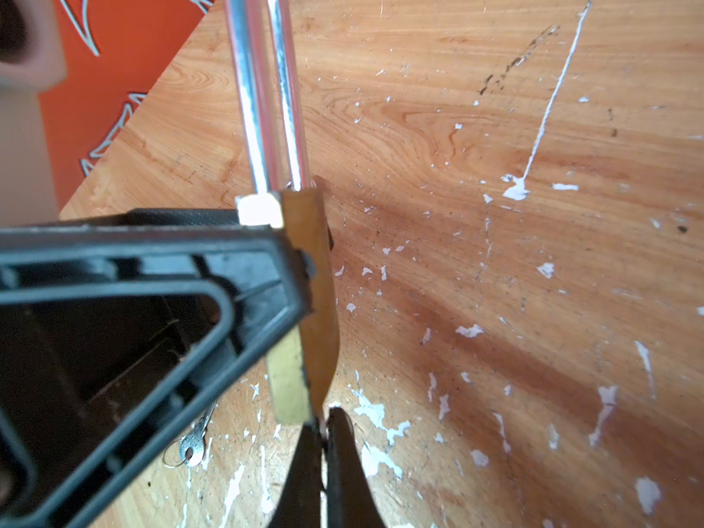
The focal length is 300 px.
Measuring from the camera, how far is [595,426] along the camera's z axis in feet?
0.41

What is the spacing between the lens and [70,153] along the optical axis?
44.7 cm

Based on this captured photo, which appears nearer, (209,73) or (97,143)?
(209,73)

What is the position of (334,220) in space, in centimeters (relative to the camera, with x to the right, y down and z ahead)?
(-1.4, -2.9, 20.9)

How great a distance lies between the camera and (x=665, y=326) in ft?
0.42

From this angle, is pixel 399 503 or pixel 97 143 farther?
pixel 97 143

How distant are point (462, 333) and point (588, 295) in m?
0.06

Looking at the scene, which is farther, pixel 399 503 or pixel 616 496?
pixel 399 503

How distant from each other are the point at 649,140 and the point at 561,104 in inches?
1.72

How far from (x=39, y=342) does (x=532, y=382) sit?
0.548 ft

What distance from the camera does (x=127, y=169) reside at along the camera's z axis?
0.38 metres

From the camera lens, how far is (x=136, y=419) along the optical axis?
0.05m

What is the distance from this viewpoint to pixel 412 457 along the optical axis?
0.14m

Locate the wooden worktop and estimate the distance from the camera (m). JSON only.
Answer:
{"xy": [553, 320], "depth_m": 0.142}

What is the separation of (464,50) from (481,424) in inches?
8.92

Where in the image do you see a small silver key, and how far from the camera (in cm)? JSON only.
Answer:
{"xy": [190, 450], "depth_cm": 18.6}

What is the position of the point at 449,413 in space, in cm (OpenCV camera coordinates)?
(4.4, 6.4, 14.4)

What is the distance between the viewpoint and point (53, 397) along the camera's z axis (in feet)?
0.19

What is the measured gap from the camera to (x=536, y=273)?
0.15m
